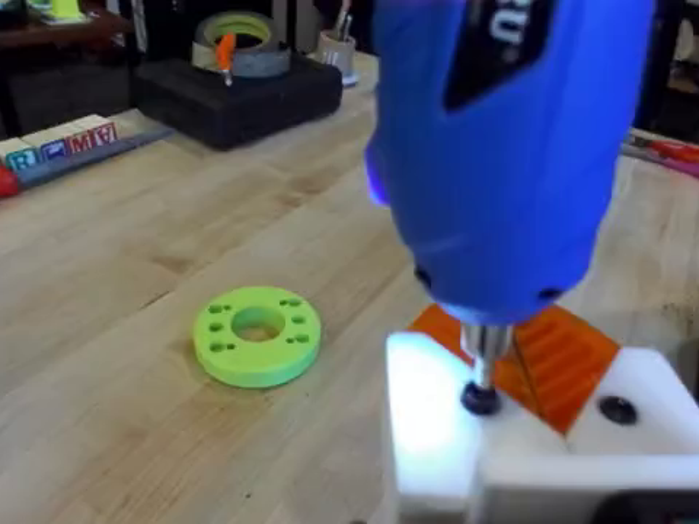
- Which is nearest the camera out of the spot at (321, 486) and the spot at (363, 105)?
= spot at (321, 486)
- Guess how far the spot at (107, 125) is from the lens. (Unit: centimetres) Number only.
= 61.2
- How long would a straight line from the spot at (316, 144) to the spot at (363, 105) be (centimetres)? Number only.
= 17.2
